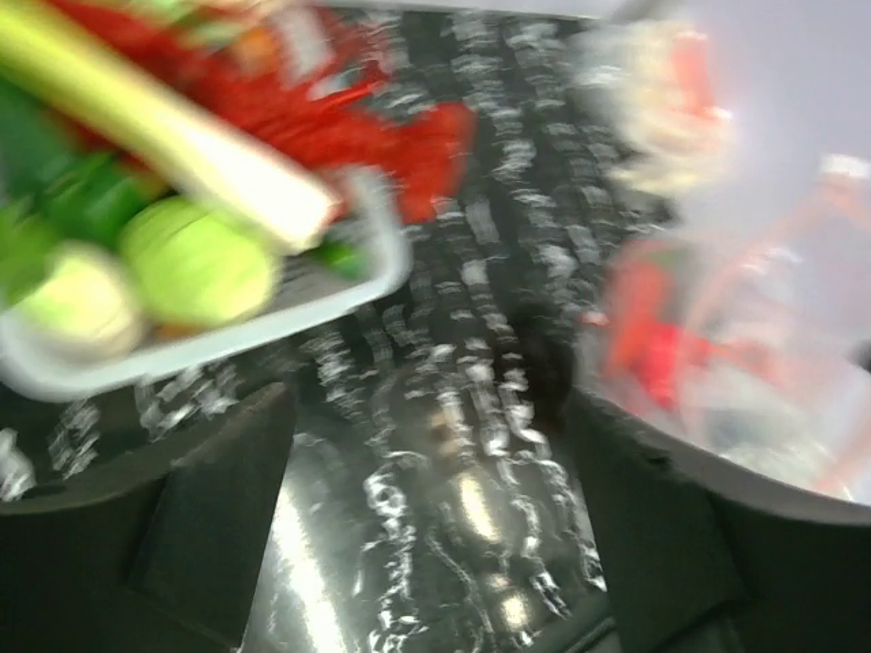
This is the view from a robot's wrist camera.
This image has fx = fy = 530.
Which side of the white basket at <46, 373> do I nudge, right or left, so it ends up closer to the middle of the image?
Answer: left
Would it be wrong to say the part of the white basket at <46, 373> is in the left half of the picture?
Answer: no
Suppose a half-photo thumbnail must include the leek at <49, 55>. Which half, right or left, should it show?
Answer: left
